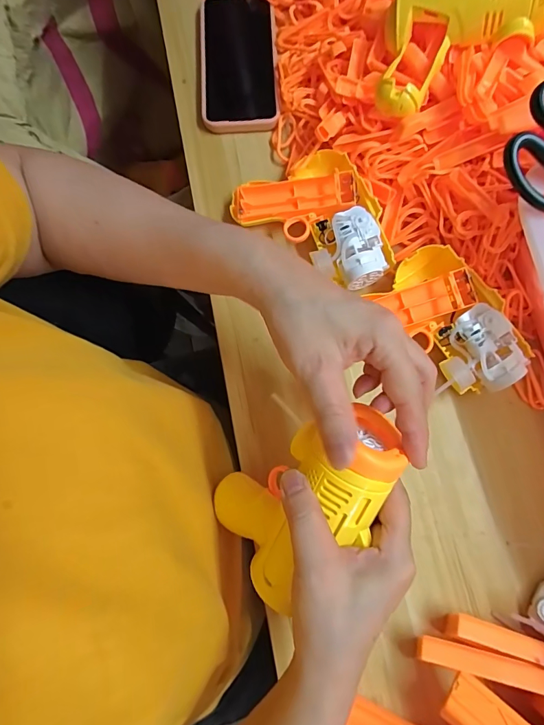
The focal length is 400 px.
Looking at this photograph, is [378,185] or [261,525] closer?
[261,525]

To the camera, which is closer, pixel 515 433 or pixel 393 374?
pixel 393 374

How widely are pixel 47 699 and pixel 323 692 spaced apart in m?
0.13

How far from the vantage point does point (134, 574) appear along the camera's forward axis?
0.715 feet

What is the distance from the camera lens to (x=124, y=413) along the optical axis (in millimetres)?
249

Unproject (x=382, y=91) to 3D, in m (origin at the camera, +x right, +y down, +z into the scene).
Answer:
(0.096, -0.229, 0.324)

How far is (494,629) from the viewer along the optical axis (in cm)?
28.4

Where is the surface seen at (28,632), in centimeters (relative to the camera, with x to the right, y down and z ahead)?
(-9.8, 11.0, 17.4)

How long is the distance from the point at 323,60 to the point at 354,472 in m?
0.39

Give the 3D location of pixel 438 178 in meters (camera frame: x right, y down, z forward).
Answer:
(0.151, -0.164, 0.338)

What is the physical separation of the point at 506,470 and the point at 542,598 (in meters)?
0.10

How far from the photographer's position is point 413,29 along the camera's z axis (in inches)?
12.98

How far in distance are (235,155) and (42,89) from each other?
0.39 meters

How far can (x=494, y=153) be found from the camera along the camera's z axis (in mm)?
315

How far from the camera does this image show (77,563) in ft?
0.65

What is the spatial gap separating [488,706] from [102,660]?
0.25 meters

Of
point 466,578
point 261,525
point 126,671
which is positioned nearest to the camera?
point 126,671

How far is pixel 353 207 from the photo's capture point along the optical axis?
35.0 centimetres

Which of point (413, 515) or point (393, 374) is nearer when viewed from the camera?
point (393, 374)

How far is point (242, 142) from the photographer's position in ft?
1.38

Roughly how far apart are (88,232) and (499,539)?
1.291 ft

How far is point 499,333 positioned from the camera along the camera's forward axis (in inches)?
12.29

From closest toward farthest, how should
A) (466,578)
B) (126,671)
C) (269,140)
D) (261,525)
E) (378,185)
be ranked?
(126,671), (261,525), (466,578), (378,185), (269,140)
